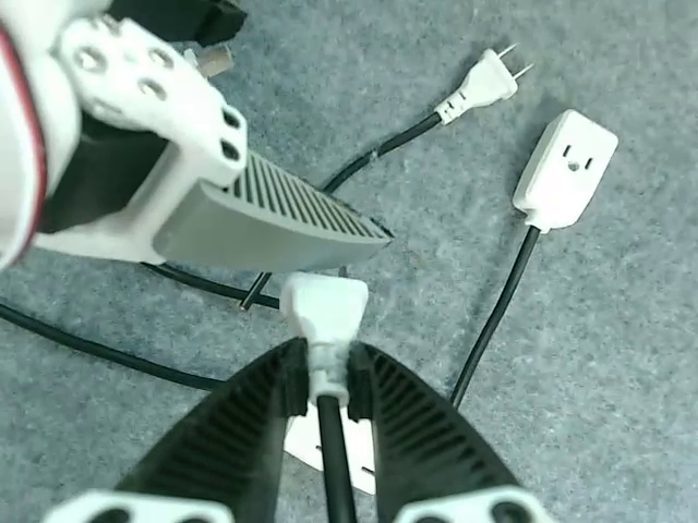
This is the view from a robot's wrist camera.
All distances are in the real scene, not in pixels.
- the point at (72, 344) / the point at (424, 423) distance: 181 mm.
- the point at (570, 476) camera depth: 234 mm.
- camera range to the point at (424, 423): 97 mm.
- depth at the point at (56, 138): 82 mm.
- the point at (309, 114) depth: 232 mm.
